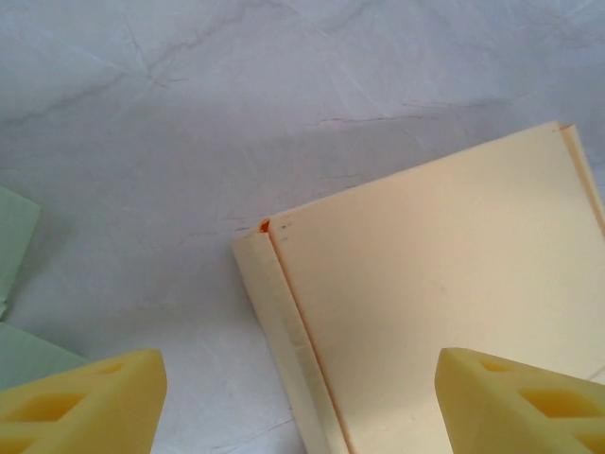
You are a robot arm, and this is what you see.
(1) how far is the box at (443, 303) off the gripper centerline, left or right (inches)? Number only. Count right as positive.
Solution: 2.0
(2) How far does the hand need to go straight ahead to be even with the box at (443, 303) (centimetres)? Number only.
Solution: 3.6
